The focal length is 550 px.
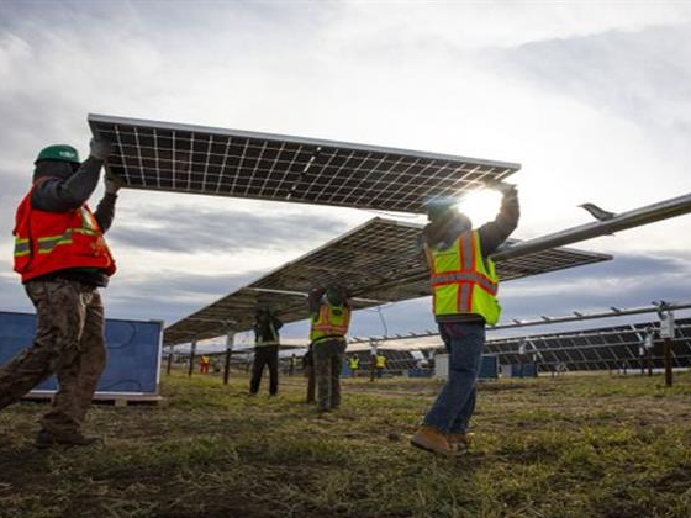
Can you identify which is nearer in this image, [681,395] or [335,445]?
[335,445]

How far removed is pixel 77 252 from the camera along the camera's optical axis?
189 inches

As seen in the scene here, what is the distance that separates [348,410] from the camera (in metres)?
9.27

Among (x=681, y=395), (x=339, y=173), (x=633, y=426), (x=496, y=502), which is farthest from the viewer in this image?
(x=681, y=395)

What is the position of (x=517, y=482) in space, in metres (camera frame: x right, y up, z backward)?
(1.02, -1.32, -3.17)

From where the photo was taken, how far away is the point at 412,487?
3135mm

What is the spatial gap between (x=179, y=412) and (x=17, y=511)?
5.89 metres

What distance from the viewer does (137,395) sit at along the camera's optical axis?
987cm

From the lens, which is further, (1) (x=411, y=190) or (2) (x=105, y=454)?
(1) (x=411, y=190)

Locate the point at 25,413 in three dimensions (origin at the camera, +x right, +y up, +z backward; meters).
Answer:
(-4.15, -2.01, -7.36)

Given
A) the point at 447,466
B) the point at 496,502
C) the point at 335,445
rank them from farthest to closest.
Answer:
1. the point at 335,445
2. the point at 447,466
3. the point at 496,502

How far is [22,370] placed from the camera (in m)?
4.44

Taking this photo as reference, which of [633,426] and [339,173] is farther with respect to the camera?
[339,173]

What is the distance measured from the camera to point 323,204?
7941 millimetres

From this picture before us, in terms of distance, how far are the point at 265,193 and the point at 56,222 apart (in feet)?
11.1

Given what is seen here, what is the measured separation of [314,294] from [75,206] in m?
6.83

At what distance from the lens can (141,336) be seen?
10.5 metres

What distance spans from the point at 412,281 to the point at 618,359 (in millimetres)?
20478

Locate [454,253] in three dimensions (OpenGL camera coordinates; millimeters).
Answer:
(926, 47, -4572)

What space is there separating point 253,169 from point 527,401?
7.94 meters

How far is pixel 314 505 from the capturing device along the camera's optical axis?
9.21ft

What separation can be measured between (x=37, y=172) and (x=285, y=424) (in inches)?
151

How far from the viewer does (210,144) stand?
21.6 feet
